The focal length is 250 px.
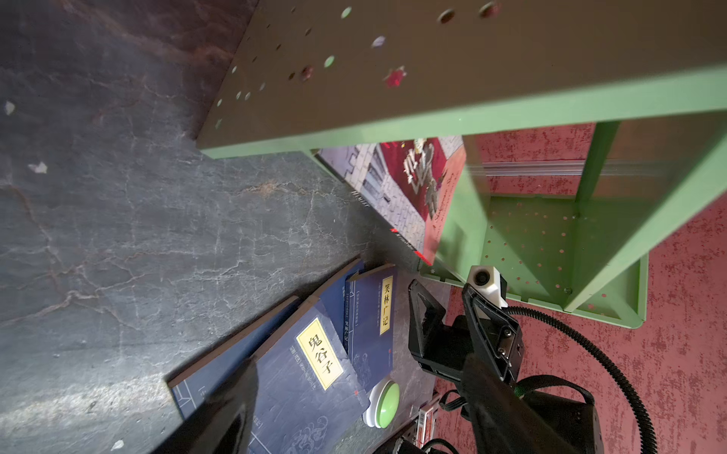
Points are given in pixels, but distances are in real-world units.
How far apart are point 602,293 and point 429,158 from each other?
1.327ft

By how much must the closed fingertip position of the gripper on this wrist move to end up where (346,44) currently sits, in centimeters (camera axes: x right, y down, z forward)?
(-0.7, -13.4, 3.0)

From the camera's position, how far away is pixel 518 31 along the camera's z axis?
0.244 feet

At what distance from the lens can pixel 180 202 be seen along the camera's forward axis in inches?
7.86

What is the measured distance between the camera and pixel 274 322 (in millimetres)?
269

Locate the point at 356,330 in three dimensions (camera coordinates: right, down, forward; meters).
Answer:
(-0.006, 0.145, 0.373)

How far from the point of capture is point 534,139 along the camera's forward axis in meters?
0.704

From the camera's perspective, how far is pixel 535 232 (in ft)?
1.616

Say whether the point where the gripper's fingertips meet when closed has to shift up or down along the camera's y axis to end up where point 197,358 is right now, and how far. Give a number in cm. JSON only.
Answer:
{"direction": "down", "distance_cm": 5.8}

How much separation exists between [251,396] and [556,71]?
131 millimetres

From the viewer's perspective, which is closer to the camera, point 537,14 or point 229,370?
point 537,14

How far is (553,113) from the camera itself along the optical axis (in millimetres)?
68

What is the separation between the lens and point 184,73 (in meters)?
0.193

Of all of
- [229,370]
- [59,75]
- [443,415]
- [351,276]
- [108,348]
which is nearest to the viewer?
[59,75]

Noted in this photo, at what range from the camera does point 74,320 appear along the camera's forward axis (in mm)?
159

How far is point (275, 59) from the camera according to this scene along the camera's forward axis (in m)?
0.168

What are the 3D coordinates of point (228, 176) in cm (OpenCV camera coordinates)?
(-11.7, -4.1, 22.7)

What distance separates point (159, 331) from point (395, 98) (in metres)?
0.230

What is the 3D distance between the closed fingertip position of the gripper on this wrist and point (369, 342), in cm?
33.2

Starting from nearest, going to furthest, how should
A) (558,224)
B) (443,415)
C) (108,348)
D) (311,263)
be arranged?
(108,348) → (311,263) → (558,224) → (443,415)

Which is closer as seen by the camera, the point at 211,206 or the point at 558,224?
the point at 211,206

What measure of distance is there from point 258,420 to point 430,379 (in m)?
0.624

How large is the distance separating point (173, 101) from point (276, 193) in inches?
4.28

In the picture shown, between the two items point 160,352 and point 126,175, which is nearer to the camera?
point 126,175

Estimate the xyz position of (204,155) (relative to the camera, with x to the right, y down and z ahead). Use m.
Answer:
(-0.128, -0.054, 0.209)

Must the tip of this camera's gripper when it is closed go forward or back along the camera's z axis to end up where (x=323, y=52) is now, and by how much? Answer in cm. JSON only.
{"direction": "forward", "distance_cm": 4.1}

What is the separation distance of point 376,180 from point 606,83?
129 millimetres
